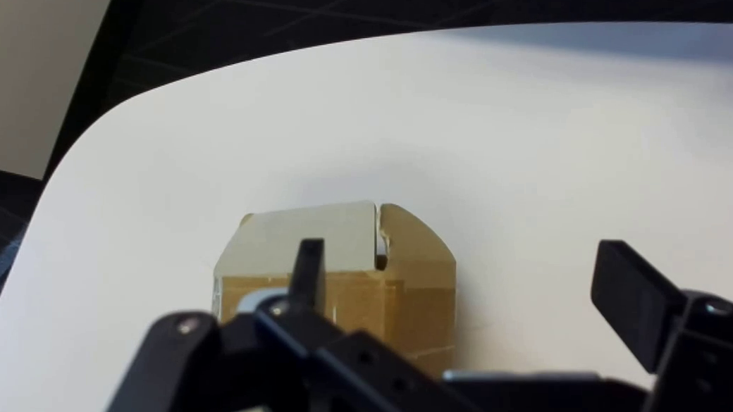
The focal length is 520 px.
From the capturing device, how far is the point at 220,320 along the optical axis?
11.33 inches

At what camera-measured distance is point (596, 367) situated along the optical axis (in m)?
0.258

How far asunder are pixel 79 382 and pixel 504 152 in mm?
366

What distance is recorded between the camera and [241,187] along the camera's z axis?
0.374m

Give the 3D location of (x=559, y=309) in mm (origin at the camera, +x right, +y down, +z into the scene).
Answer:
(100, 54, 270)

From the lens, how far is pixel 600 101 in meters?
0.280

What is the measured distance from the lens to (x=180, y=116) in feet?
1.355

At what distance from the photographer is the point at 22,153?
152.4 centimetres

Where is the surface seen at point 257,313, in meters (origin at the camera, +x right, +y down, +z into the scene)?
(-0.024, 0.024, 0.114)

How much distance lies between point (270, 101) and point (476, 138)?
0.513 feet

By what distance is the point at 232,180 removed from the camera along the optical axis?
37.9 cm

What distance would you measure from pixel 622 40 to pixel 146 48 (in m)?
1.646

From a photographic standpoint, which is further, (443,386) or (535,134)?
(535,134)

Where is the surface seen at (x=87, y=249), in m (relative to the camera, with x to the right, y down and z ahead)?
(-0.234, 0.037, 0.432)

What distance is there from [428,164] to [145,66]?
1.553 meters

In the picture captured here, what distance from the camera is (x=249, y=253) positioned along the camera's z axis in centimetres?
29.5

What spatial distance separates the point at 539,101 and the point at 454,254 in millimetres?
100

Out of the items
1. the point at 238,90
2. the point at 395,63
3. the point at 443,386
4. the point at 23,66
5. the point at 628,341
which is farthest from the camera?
the point at 23,66

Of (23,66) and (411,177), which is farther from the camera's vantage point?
(23,66)

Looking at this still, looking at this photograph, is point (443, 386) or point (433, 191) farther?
point (433, 191)

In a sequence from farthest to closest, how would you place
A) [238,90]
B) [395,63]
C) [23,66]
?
[23,66] > [238,90] > [395,63]

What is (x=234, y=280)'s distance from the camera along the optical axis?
0.948 feet

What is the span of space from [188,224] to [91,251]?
10.6 centimetres
